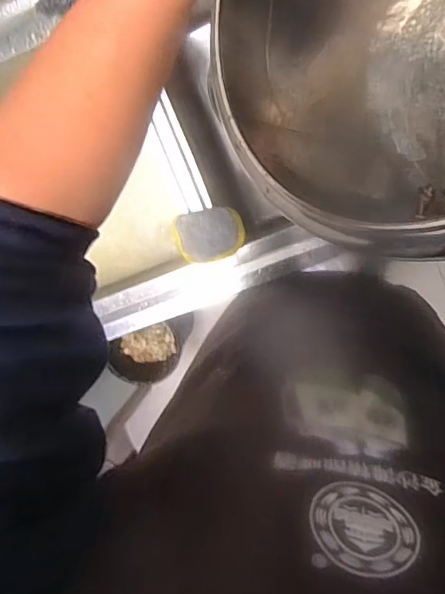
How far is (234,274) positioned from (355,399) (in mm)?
440

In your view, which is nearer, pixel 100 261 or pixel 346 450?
pixel 346 450

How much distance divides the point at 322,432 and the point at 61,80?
0.266 m

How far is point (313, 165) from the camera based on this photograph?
0.637 meters

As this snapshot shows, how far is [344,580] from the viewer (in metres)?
0.232

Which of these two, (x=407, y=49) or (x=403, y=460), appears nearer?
(x=403, y=460)

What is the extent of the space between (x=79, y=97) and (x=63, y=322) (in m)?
0.122

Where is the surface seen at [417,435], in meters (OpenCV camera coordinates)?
(0.139, 0.094, 0.342)

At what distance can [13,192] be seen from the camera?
0.272 metres

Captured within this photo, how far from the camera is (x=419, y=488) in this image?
0.286 metres

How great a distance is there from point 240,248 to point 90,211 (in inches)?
18.92

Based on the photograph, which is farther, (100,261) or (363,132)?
(100,261)

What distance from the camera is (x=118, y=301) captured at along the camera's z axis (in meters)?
0.835

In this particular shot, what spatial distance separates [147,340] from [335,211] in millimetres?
975

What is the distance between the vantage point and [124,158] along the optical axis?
0.998 feet

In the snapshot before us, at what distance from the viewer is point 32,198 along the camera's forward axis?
274 millimetres

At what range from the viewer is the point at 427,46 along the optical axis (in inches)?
21.11

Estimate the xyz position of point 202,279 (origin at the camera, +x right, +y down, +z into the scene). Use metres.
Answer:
(-0.028, -0.038, 0.801)

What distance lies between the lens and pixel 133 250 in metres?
0.942

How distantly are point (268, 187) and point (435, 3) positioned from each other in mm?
384

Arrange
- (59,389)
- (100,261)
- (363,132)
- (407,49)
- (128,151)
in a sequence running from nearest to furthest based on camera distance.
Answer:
1. (59,389)
2. (128,151)
3. (407,49)
4. (363,132)
5. (100,261)

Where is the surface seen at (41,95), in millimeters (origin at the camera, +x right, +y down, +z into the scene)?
(-96, -111, 260)

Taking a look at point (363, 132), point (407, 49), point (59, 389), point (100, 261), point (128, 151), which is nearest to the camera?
point (59, 389)
